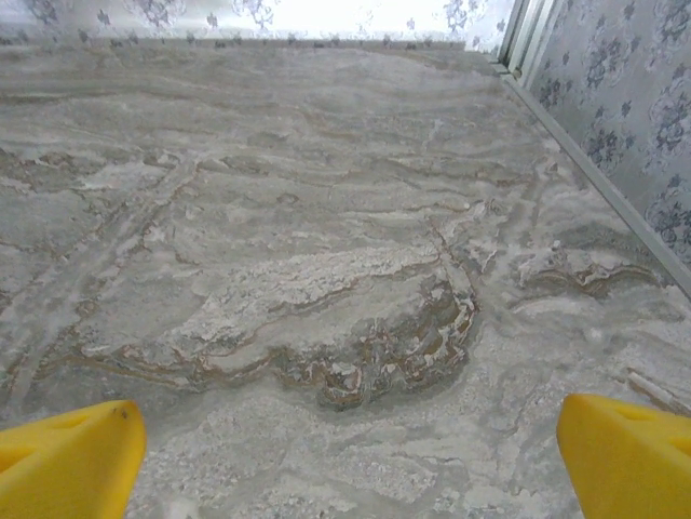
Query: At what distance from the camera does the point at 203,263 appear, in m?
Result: 0.245
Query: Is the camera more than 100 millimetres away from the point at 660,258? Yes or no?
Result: Yes.
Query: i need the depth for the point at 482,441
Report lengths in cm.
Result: 18.4
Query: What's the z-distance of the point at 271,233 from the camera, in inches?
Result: 10.4
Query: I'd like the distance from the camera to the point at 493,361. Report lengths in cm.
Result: 21.2
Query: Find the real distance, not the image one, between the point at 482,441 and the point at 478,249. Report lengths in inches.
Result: 4.8
